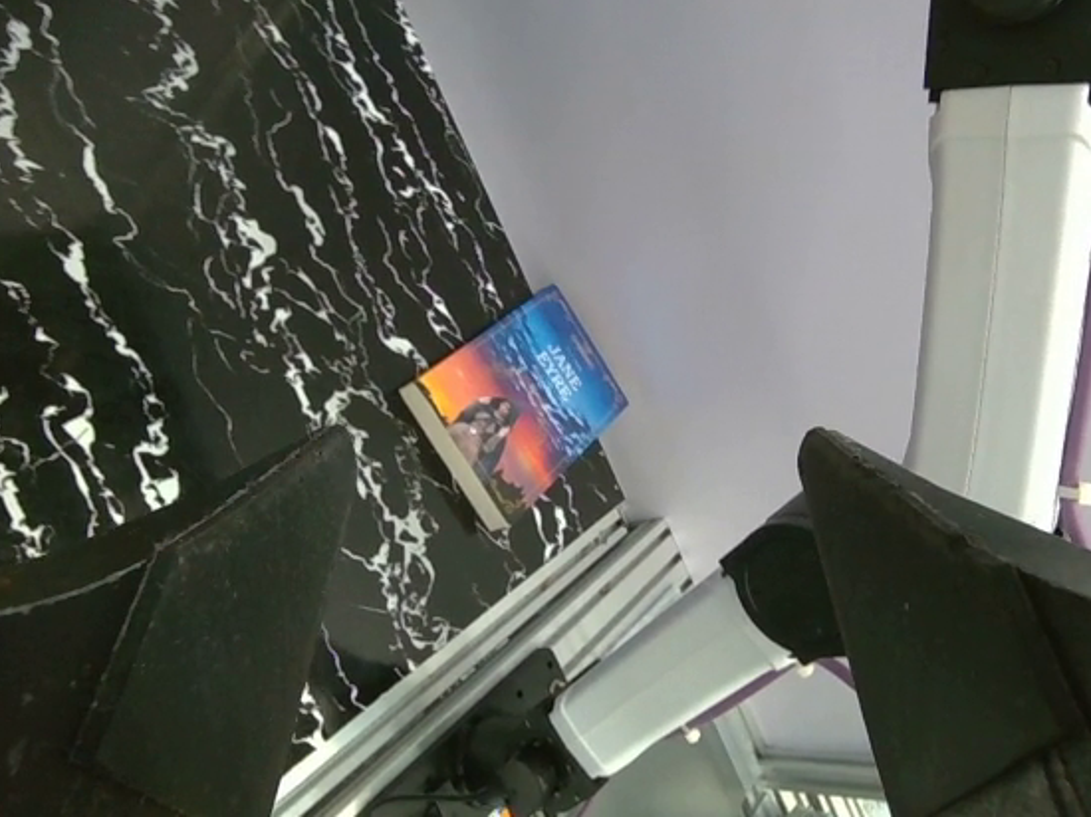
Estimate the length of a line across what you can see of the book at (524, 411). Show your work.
Physical size ≈ 14.6 cm
Endpoints: (474, 340), (565, 470)
Size in pixels = √((565 − 474)² + (470 − 340)²) = 159 px
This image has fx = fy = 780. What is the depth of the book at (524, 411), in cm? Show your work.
Distance from the camera = focal length × physical size / size in pixels = 780 × 14.6 / 159 = 71.6 cm
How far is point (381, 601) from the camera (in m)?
0.58
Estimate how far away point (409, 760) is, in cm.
55.7
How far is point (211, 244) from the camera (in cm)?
56.4
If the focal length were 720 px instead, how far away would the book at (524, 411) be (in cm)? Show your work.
Distance from the camera = focal length × physical size / size in pixels = 720 × 14.6 / 159 = 66.1 cm
